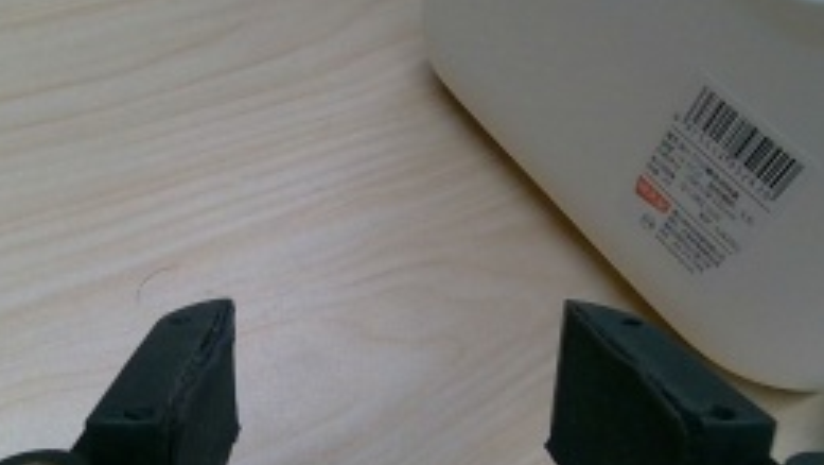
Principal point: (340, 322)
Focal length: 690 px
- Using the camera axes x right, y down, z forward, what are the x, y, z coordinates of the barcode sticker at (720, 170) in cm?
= (7.6, -3.0, 13.6)
